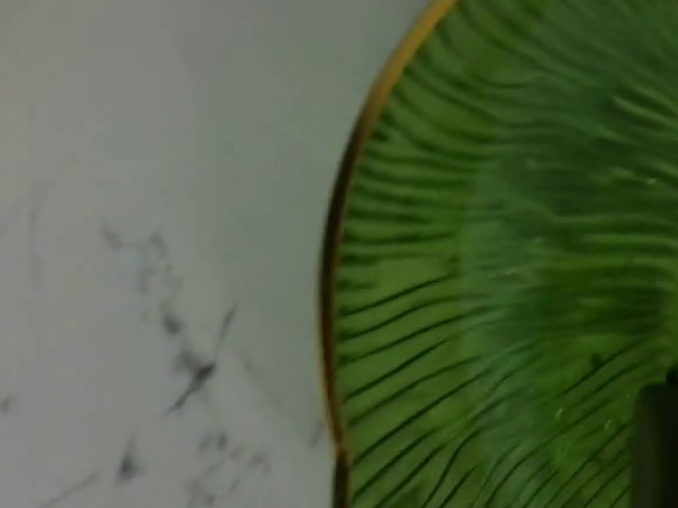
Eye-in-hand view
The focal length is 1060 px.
Operator: Say whether point (x=387, y=338) is located less than 10 cm from the camera that shot this. Yes or no?
Robot: No
Operator: In this picture, how far from the camera is point (x=521, y=55) (centimeters)?
Robot: It's roughly 20.9 cm from the lens.
Operator: Give me the range from the camera to point (x=632, y=15). (in centimeters)
Robot: It's roughly 21.9 cm from the lens.
Operator: Can you tell how far point (x=673, y=20) is from the camera (centimeters)?
Robot: The camera is 22.3 cm from point (x=673, y=20).
Operator: Which is nearer to us in this shot, point (x=396, y=130) or point (x=105, y=25)?
Robot: Point (x=396, y=130), by the look of it.
Operator: Could you tell me how far apart point (x=673, y=20) and point (x=521, y=55) really are (centimeters)?
Robot: Best guess: 4.0 cm.
Operator: From where this photo was taken, how far away is point (x=648, y=9) (centimeters)?
Robot: It's about 22.0 cm away.
Operator: Between point (x=105, y=25) and point (x=396, y=130), how far is it (centimeters)?
Robot: That's roughly 8.1 cm.
